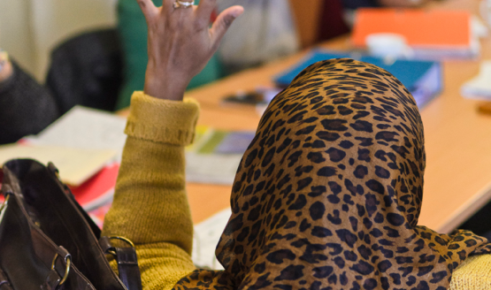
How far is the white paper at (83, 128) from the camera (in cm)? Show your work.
Edge pixels: (31, 138), (123, 145)
Actual span ≈ 15.2 cm
Span in pixels = √((123 - 31)² + (145 - 138)²) = 92 px
Focal length ≈ 1570 px
Distance from the camera = focal length · actual span / span in pixels = 1570 · 15.2 / 92 = 259.4 cm
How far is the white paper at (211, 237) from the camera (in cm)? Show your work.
Edge pixels: (228, 207), (219, 269)
Actual span ≈ 9.0 cm
Span in pixels = √((228 - 219)² + (269 - 207)²) = 63 px
Distance from the camera = focal length · actual span / span in pixels = 1570 · 9.0 / 63 = 224.3 cm
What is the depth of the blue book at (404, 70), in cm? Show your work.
Edge pixels: (281, 73), (441, 91)
Actual span ≈ 28.5 cm
Span in pixels = √((441 - 281)² + (91 - 73)²) = 161 px
Distance from the camera = focal length · actual span / span in pixels = 1570 · 28.5 / 161 = 277.9 cm
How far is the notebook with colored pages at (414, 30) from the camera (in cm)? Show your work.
Edge pixels: (351, 39), (478, 42)
Actual span ≈ 30.3 cm
Span in pixels = √((478 - 351)² + (42 - 39)²) = 127 px
Distance from the camera = focal length · actual span / span in pixels = 1570 · 30.3 / 127 = 374.6 cm
